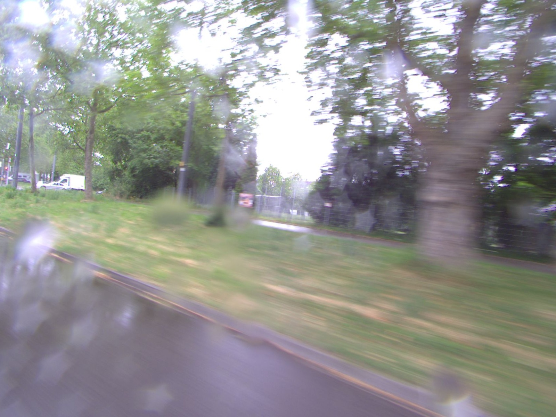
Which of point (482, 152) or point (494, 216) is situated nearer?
point (482, 152)

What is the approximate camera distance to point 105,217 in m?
13.9

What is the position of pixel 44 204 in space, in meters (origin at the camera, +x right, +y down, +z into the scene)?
(-11.60, -0.16, 17.16)

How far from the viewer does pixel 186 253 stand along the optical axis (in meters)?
8.03

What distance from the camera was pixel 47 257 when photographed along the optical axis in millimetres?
8062

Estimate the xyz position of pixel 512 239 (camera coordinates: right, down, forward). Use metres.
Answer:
(9.44, 1.21, 13.70)

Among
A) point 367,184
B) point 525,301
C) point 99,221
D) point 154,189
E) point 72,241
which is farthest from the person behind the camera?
point 154,189

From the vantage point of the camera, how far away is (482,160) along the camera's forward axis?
18.0ft

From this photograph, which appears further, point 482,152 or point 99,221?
point 99,221

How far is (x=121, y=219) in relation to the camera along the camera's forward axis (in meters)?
14.0

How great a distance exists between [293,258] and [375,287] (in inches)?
119

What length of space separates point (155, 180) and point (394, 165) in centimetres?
2121

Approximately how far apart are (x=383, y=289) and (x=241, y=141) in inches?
840

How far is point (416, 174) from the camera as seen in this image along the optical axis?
588 inches

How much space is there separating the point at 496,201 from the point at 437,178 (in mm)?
9067

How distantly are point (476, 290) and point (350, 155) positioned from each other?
1275cm

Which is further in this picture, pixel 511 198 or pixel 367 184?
pixel 367 184

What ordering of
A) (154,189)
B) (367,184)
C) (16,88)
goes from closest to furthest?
1. (367,184)
2. (16,88)
3. (154,189)

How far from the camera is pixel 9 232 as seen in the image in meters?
9.64

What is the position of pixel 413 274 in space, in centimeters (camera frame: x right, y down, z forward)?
(243, 113, 614)

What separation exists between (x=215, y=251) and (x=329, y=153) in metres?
13.2

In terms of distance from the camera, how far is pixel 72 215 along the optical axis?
14.2 metres

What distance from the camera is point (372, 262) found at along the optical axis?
7.76m
